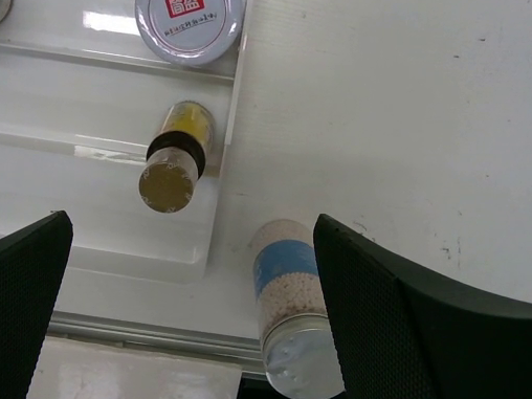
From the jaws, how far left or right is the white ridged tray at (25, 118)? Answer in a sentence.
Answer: I need to move sideways to line up with the white ridged tray, and the move is 15.3cm left.
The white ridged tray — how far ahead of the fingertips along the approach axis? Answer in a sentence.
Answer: Only counting the approach direction, the white ridged tray is forward of the fingertip plane by 18.0cm.
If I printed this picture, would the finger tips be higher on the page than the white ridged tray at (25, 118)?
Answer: No.
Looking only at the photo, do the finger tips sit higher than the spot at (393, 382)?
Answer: Yes.
